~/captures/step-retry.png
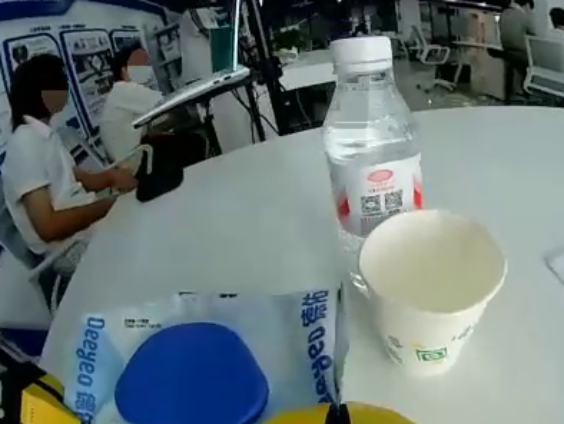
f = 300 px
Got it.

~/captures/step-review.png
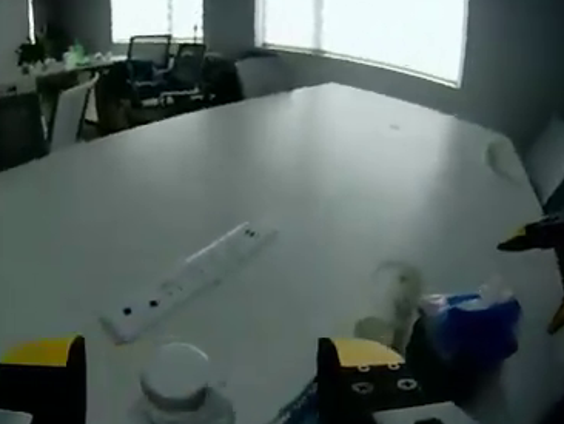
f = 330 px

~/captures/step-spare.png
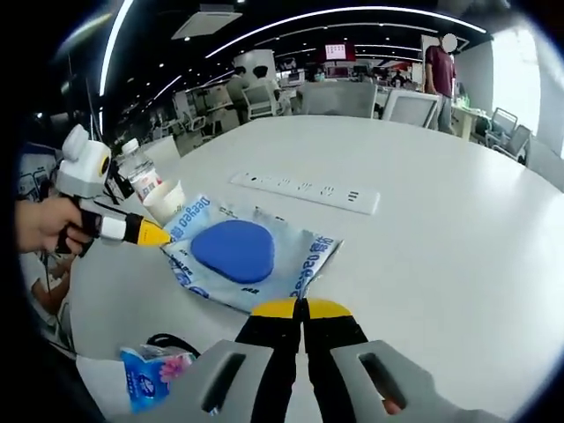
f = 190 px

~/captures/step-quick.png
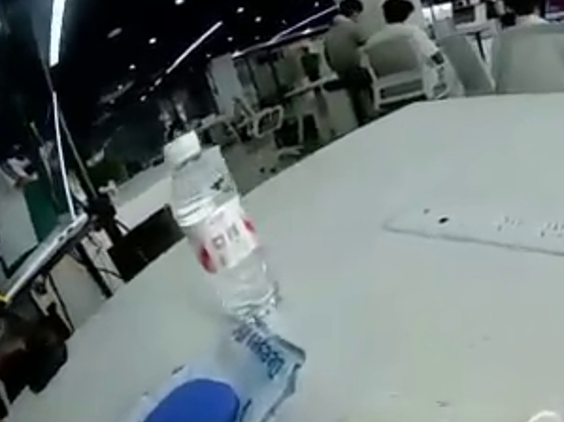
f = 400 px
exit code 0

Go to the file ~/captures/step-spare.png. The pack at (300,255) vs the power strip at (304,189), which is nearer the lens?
Of the pack at (300,255) and the power strip at (304,189), nearest the camera position is the pack.
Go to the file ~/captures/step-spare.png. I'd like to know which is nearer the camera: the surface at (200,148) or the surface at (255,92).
The nearer to the camera, of the surface at (200,148) and the surface at (255,92), is the surface at (200,148).
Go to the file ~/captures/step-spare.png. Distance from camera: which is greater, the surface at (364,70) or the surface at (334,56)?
Comparing how far the surface at (364,70) and the surface at (334,56) are from the camera, the farther is the surface at (364,70).
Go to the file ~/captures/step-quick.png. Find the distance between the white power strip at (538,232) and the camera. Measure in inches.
The white power strip at (538,232) sits 11.6 in from the camera.
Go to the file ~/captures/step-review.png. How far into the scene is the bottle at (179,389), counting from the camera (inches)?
From the look of it, the bottle at (179,389) is 5.0 in from the camera.
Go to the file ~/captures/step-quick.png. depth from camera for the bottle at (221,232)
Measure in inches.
The bottle at (221,232) sits 13.2 in from the camera.
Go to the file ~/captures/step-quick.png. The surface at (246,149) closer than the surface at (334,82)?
No
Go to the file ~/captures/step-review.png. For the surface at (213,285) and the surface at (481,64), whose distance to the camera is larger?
Of the surface at (213,285) and the surface at (481,64), the one farther from the camera is the surface at (481,64).
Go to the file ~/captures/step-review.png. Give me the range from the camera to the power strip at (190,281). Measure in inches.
The power strip at (190,281) sits 15.9 in from the camera.
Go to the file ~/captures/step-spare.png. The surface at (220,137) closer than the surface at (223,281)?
No
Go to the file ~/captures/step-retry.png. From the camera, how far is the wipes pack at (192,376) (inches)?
The range from the camera to the wipes pack at (192,376) is 6.7 in.
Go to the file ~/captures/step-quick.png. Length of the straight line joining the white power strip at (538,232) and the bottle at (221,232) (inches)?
The actual distance between the white power strip at (538,232) and the bottle at (221,232) is close to 10.7 in.
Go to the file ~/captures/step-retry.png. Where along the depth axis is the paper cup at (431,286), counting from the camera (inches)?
Measured from the camera, the paper cup at (431,286) is 4.8 in away.
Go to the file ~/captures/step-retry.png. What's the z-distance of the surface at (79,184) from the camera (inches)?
From the lens, the surface at (79,184) is about 42.6 in away.
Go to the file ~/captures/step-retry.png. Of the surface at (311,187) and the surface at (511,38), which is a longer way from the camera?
Of the pair the surface at (311,187) and the surface at (511,38), the one farther out is the surface at (511,38).
